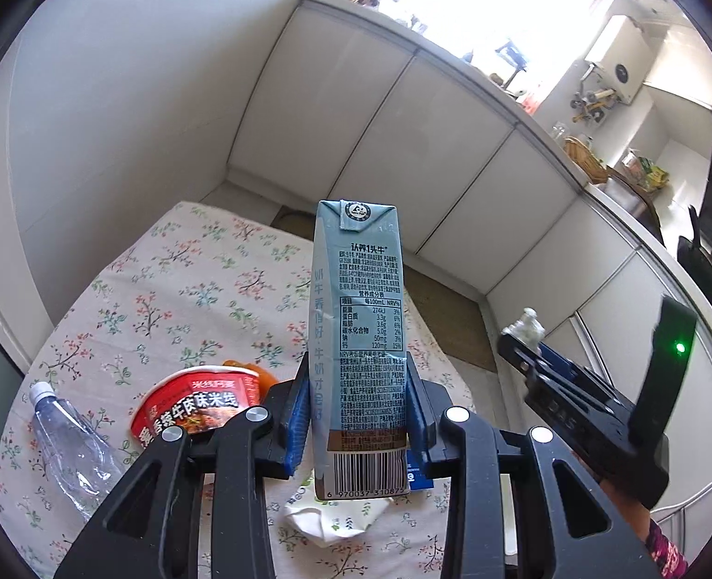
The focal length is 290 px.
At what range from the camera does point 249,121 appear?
791mm

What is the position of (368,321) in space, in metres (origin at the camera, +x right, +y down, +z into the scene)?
(0.004, 0.011, 0.101)

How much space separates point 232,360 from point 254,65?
0.822 metres

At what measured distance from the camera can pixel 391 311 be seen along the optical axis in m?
0.103

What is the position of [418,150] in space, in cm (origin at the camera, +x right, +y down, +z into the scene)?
(20.0, -44.8, 82.9)

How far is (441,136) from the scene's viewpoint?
78.7 cm

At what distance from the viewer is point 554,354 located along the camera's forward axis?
19.4cm

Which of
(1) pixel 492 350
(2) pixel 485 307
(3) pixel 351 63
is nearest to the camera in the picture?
(3) pixel 351 63

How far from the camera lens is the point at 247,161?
2.931ft

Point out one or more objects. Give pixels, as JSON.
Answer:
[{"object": "overexposed window", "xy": [507, 29]}]

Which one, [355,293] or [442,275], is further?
[442,275]

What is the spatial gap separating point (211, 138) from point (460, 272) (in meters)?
1.038

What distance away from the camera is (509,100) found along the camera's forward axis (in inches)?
25.93

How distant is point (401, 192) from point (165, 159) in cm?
73.6

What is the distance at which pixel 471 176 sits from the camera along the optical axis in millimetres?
864

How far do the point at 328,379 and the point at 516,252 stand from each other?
1.167 metres

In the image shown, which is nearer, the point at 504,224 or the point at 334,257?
the point at 334,257

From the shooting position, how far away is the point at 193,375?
8.48 inches
